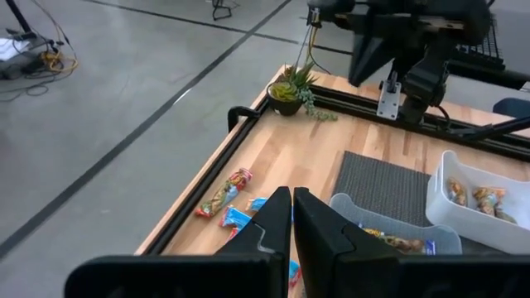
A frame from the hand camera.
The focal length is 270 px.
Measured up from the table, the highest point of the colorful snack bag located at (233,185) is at 2.6cm.
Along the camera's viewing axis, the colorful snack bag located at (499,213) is 50.5cm out.
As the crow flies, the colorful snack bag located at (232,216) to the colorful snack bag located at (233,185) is 7.0cm.
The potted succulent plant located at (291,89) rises 9.2cm from the table.
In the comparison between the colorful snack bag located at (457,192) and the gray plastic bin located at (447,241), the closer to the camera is the gray plastic bin.
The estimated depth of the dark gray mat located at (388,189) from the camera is 55.2cm.
